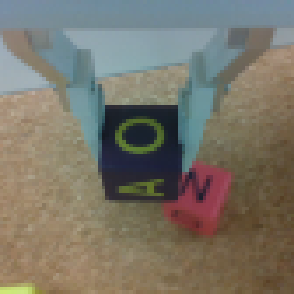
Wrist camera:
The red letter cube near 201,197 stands 36 millimeters high.
